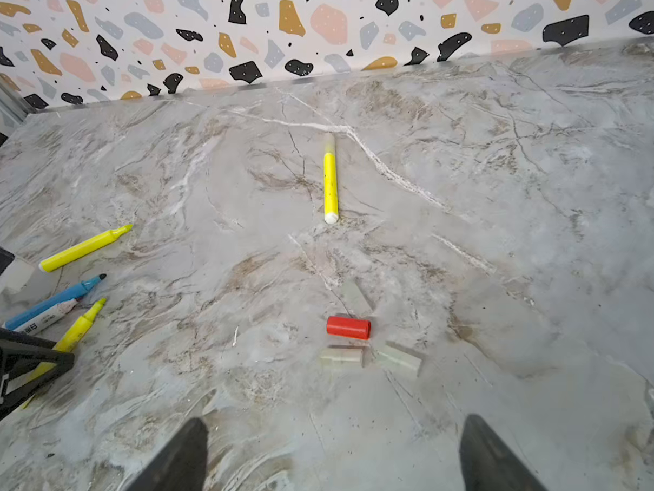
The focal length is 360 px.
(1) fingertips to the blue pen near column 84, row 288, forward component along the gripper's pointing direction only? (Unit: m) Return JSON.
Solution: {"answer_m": 0.294}
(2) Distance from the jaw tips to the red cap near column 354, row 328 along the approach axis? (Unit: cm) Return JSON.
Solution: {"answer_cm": 18.9}
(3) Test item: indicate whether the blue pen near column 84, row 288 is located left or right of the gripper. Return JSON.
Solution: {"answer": "left"}
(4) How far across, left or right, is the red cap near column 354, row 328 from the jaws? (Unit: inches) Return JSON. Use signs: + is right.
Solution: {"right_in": 0.8}
